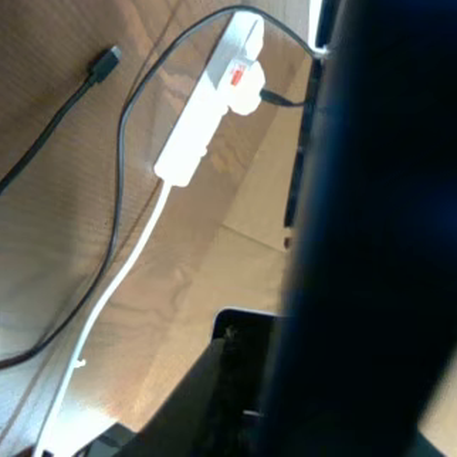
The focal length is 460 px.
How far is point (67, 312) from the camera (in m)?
0.431
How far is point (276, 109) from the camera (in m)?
0.931
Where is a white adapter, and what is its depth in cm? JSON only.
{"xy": [232, 80], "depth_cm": 46.8}
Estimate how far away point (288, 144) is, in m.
0.932
